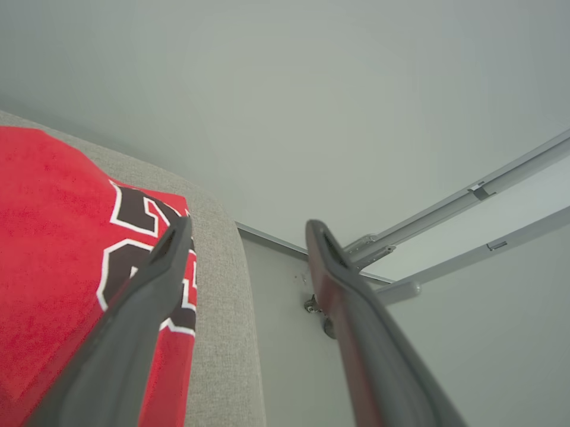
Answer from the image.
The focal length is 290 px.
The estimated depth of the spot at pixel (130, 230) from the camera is 180 millimetres.
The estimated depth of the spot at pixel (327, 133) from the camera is 593 millimetres.
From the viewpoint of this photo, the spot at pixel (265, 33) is 421 millimetres away.
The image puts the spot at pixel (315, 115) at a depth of 554 millimetres.
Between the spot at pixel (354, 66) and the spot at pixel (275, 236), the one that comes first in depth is the spot at pixel (354, 66).
